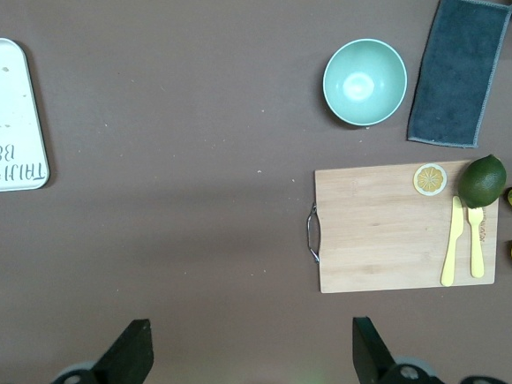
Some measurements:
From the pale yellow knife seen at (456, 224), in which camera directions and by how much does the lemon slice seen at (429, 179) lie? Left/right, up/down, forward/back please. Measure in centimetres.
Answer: left: 6 / up: 8 / back: 1
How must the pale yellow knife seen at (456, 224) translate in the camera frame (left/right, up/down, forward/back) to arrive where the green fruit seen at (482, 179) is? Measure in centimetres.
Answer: right: 0 / up: 8 / back: 8
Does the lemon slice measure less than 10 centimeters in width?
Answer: Yes
